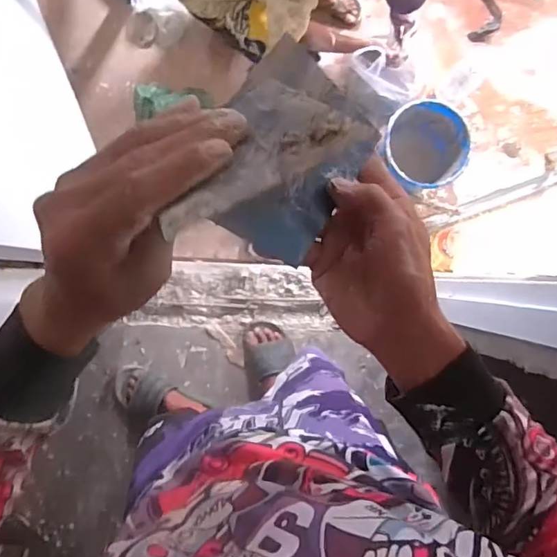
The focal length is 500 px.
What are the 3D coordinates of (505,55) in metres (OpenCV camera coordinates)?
(0.788, -0.776, 1.661)

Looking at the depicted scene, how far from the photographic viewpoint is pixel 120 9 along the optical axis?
1646 millimetres

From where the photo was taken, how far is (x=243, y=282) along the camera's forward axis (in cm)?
135.3

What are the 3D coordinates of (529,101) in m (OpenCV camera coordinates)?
(0.868, -0.612, 1.661)

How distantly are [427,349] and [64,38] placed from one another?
1709mm

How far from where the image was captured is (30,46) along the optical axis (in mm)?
1111

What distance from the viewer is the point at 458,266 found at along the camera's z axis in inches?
67.78

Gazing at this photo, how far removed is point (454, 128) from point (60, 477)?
1417mm

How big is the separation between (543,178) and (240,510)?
1.709 metres

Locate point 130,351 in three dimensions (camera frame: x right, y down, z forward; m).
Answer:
(-0.377, 0.182, 1.327)

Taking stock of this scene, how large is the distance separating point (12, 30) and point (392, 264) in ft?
3.501

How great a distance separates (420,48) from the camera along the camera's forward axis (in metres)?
1.661

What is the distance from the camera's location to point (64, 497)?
1323 millimetres

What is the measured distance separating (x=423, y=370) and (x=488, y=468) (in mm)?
81

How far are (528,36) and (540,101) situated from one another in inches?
9.13

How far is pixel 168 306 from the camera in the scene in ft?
4.404

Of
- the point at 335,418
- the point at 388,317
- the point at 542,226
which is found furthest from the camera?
the point at 542,226

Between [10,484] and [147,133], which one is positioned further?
[10,484]

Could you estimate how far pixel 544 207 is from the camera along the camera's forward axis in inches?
68.48

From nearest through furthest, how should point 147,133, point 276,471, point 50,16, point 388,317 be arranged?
1. point 147,133
2. point 388,317
3. point 276,471
4. point 50,16

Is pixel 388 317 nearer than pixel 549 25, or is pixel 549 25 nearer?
pixel 388 317

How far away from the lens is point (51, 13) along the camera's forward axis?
1.601 m
